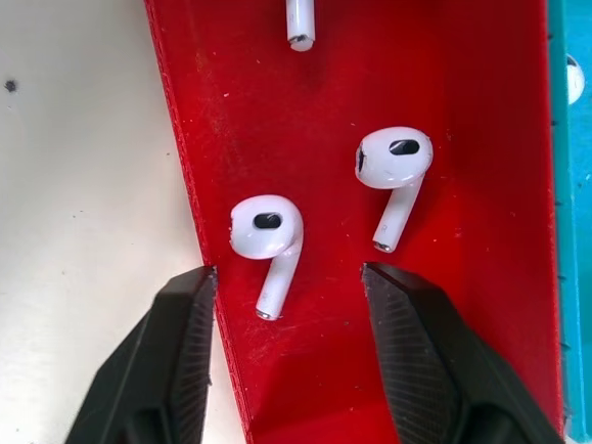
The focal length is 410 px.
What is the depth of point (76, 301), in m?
0.120
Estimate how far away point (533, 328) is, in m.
0.102
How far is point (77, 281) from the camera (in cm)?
11.9
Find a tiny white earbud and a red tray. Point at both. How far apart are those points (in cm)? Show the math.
Tiny white earbud: pixel (301, 23), depth ≈ 9.8 cm
Red tray: pixel (271, 120), depth ≈ 11.6 cm
Gap in the image plane ≈ 2.0 cm
Depth gap = 11.6 - 9.8 = 1.8 cm
Straight-line distance = sqrt(gap in the image plane^2 + depth gap^2) = sqrt(2.0^2 + 1.8^2) = 2.7 cm
